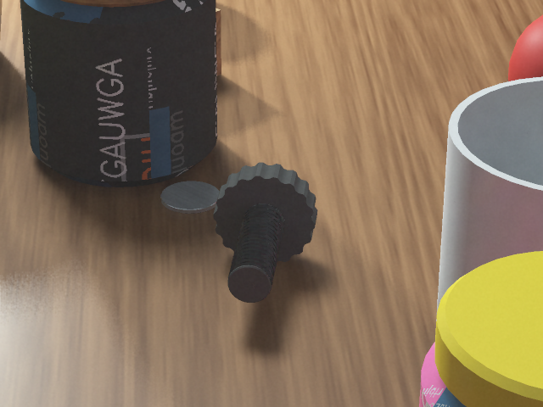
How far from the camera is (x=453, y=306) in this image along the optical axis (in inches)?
16.89

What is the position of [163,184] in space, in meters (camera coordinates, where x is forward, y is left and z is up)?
(0.702, 0.045, 0.008)

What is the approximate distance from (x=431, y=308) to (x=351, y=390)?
6.0cm

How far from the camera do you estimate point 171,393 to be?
0.573m

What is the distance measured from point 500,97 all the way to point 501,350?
0.200 meters

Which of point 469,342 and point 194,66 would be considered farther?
point 194,66

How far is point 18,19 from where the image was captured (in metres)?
0.851

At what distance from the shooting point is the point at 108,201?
0.689 m

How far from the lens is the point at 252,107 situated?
765mm

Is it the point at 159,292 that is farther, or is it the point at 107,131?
the point at 107,131

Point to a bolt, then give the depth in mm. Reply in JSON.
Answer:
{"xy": [263, 225], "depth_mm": 621}

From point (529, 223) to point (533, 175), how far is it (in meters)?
0.084

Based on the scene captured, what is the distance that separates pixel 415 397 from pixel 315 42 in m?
0.295

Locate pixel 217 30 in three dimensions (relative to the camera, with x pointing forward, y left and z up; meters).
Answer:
(0.783, 0.025, 0.080)

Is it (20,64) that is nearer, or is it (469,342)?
(469,342)

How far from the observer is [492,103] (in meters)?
0.595

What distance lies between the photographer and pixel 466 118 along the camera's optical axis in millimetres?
584

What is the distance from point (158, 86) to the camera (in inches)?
26.56
